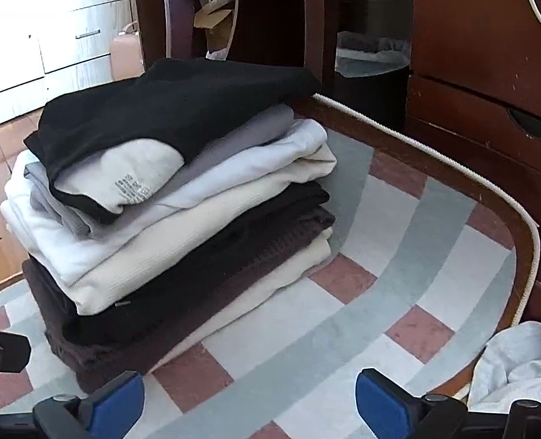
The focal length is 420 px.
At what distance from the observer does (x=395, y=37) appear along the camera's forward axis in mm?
1056

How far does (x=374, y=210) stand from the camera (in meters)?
0.502

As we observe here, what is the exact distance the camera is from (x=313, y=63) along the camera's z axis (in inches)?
18.76

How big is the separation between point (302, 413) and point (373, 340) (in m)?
0.120

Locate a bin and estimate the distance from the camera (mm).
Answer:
[370,55], 665 mm

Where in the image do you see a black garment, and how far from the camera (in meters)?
(165, 107), 0.360 meters

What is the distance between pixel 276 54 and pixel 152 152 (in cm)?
70.4

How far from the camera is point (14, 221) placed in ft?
1.369

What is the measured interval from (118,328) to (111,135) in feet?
0.542

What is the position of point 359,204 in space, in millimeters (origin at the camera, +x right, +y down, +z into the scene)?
(109, -20, 510)

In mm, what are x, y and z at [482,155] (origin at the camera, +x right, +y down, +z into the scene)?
(238, -79, 429)

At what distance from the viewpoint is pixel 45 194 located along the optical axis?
14.26 inches

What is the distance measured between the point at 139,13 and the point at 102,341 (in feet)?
3.173

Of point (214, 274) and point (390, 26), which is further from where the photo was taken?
point (390, 26)

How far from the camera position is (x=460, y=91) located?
1.383 feet

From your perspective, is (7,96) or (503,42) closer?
(503,42)

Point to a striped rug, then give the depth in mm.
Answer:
(395, 286), 496 mm

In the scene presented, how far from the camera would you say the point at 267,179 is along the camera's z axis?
16.41 inches

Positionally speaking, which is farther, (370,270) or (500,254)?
(370,270)

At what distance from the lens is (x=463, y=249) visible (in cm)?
44.7
